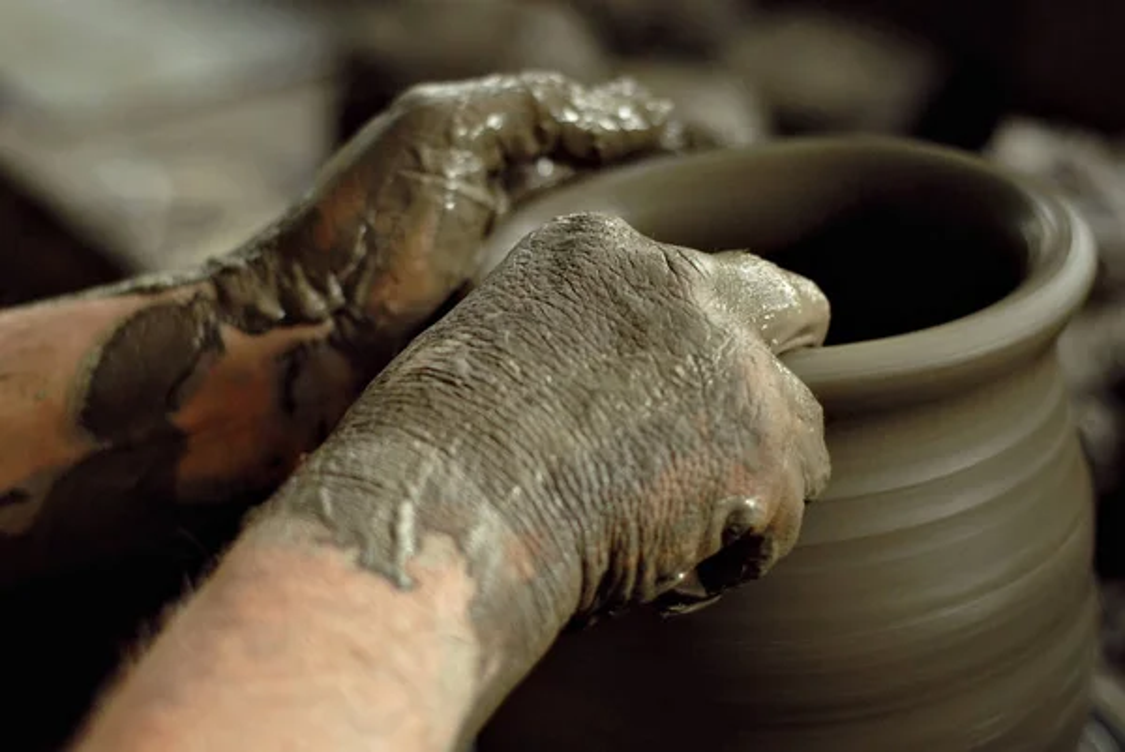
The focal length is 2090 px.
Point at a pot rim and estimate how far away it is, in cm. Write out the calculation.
Location: (930, 344)
Edge pixels: (520, 209), (1071, 310)
Apparent size = sqrt((1071 - 520)^2 + (310 - 209)^2) = 560 px
Actual size ≈ 19.5 cm
Depth = focal length * actual size / apparent size = 2090 * 19.5 / 560 = 72.8 cm
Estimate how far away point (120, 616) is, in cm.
88.4
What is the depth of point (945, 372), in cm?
71.7
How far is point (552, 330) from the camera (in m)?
0.67
